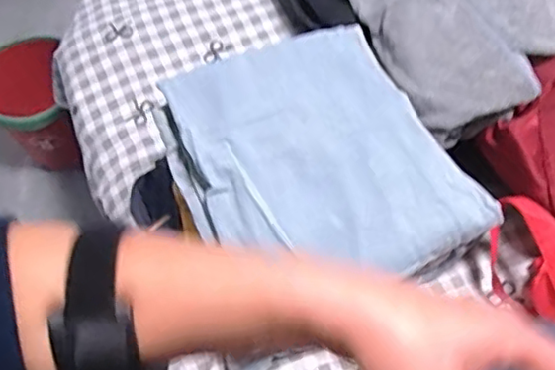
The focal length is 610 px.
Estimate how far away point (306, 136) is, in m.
0.64
